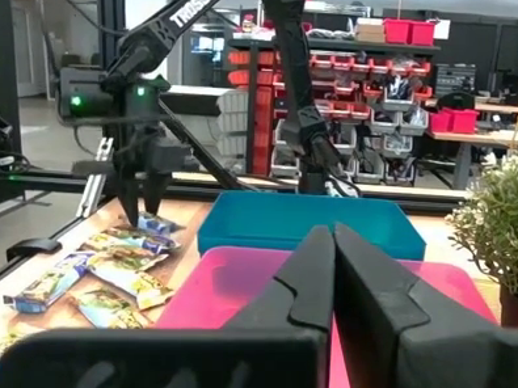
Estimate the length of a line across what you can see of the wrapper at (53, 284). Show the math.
Actual size ≈ 9.4 cm
Edges: (15, 309), (87, 263)
Size in the image = √((87 − 15)² + (309 − 263)²) = 85 px
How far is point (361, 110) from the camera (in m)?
2.370
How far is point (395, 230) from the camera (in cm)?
59.1
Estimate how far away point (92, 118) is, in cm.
58.5
